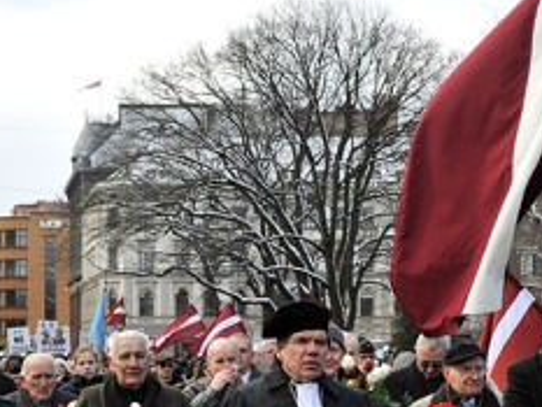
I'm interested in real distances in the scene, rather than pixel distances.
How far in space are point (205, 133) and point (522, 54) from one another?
5065cm

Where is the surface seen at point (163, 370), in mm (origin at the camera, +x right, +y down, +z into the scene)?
(-1164, 1823, 19911)

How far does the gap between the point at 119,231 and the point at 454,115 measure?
166 ft

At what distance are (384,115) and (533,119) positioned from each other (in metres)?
50.6

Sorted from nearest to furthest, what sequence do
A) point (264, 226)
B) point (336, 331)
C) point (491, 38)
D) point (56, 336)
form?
1. point (491, 38)
2. point (336, 331)
3. point (56, 336)
4. point (264, 226)

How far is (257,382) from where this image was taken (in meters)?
7.66

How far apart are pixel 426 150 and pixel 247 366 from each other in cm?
903

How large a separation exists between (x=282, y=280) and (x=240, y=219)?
4454 mm

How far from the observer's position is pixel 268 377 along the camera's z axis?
7.59 meters

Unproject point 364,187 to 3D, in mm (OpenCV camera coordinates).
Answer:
(2966, -519, 57984)

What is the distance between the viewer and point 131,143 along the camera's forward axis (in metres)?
58.7

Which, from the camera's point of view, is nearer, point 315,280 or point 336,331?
point 336,331

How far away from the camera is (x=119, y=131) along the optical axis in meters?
62.7

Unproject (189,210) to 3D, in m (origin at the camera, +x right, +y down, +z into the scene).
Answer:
(-2.53, 0.22, 56.81)

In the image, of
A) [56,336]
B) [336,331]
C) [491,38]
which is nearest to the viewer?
[491,38]

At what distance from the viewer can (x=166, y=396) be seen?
10.1m

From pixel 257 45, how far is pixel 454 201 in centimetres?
5059

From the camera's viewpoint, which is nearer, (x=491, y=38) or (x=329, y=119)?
(x=491, y=38)

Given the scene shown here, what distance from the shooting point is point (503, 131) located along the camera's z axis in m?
6.79

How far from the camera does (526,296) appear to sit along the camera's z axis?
15.2m

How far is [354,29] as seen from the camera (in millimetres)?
57242

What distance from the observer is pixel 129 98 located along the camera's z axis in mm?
58176

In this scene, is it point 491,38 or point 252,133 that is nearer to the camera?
point 491,38
